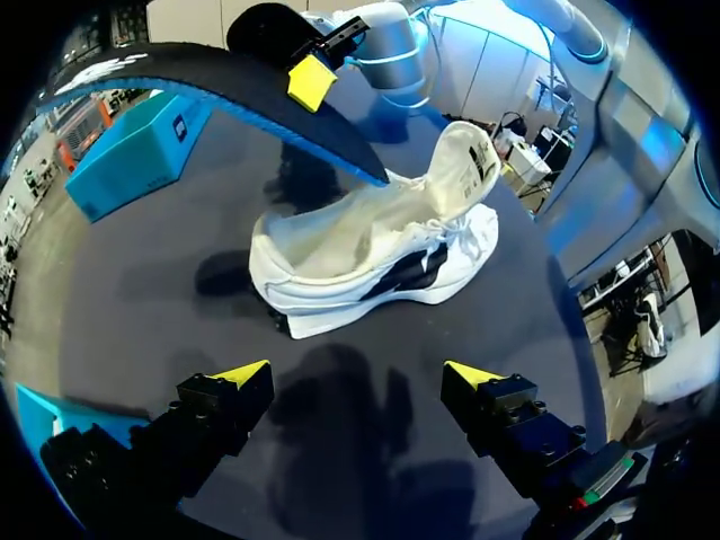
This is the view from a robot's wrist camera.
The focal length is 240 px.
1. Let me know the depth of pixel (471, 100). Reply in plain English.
About 1856 millimeters from the camera.
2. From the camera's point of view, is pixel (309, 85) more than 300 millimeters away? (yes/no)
No
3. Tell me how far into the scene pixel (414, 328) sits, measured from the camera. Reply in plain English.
The depth is 245 millimeters.
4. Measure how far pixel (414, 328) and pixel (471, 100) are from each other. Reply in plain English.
About 2712 millimeters.
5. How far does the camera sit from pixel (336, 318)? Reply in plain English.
Estimated at 221 millimeters.
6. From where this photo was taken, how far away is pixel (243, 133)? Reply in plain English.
Maybe 417 millimeters.
